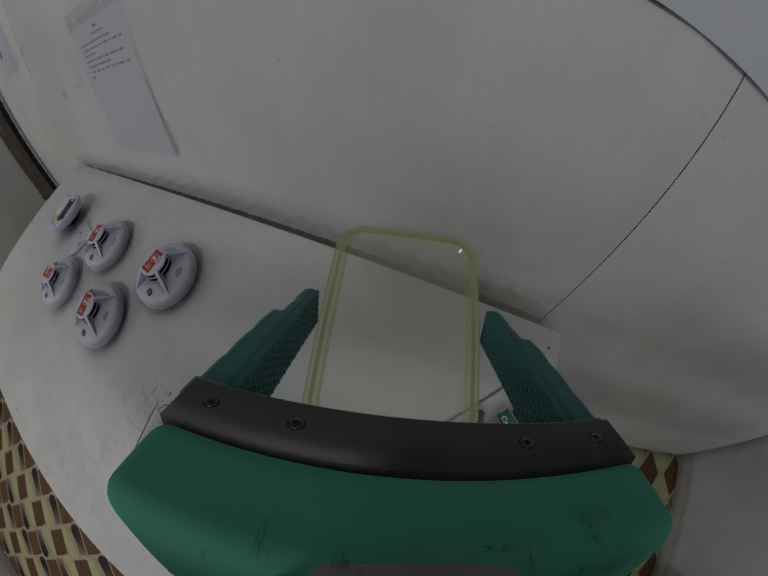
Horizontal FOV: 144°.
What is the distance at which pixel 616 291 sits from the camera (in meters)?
0.300

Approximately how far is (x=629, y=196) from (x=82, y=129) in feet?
3.223

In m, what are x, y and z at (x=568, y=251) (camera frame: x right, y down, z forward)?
(0.199, -0.039, 0.288)

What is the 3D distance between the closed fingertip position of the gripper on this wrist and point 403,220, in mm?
176

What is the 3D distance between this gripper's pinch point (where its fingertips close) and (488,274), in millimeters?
211

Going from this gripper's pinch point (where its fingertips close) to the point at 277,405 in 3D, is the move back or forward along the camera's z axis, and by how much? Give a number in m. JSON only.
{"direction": "back", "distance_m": 0.135}

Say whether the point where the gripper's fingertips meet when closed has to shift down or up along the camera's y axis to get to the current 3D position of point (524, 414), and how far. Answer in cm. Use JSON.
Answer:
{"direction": "down", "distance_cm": 3.7}

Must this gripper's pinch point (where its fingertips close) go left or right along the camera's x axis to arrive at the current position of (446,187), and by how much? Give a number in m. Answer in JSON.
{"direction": "right", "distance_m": 0.050}

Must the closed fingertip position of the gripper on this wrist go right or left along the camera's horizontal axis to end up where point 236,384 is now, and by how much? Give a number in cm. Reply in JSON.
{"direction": "left", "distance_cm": 6.3}

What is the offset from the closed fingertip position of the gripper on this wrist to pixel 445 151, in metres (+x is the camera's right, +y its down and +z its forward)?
(0.043, -0.142, 0.046)

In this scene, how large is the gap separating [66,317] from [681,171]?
0.800 m

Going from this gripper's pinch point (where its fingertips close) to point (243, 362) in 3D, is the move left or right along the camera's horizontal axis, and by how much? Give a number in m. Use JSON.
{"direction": "left", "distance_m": 0.065}

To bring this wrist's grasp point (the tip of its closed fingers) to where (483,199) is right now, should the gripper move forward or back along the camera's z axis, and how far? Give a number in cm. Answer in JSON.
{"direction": "forward", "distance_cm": 7.5}

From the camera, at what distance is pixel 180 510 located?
0.036 metres

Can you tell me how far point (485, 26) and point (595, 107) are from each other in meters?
0.098

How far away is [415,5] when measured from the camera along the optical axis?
148 mm

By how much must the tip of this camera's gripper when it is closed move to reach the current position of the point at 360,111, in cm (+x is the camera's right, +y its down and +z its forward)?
(-3.3, -17.9, 3.8)

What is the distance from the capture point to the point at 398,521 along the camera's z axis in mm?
44

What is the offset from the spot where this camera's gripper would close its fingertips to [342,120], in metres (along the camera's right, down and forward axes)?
(-0.051, -0.179, 0.053)

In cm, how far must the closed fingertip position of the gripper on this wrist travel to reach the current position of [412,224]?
17.4
